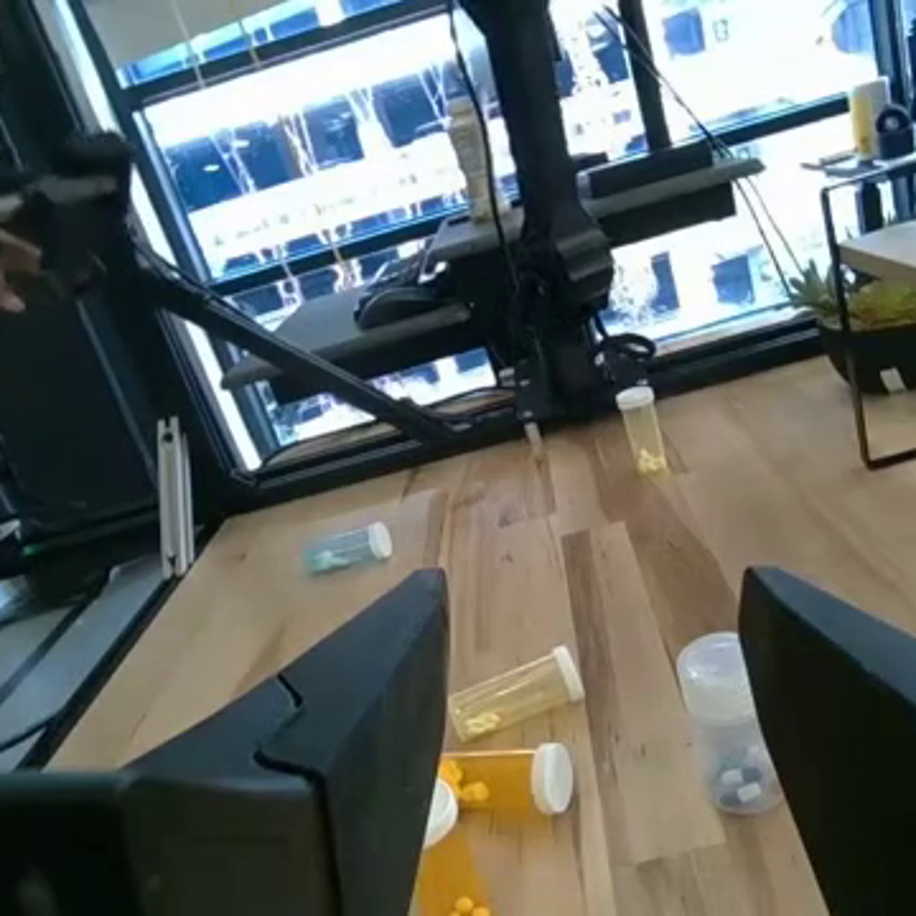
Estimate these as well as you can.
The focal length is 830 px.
the yellow-orange bottle near [505, 779] from gripper fingertips: 254 millimeters
